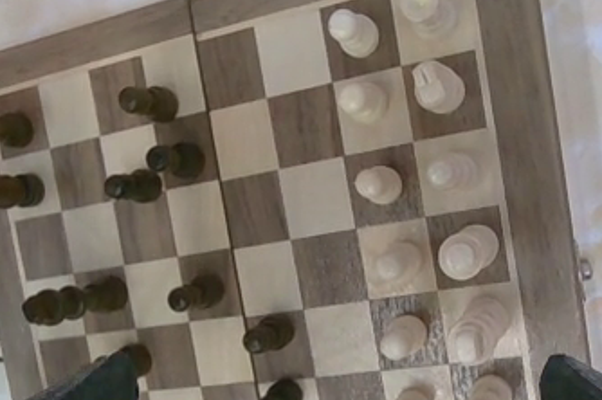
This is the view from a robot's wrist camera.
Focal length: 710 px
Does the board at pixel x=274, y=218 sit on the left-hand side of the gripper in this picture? yep
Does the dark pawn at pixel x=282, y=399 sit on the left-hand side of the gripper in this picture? yep
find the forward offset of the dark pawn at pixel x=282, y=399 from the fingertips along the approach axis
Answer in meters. 0.074 m
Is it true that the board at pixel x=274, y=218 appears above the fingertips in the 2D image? yep
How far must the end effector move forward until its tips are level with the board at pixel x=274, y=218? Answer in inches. 5.4 in
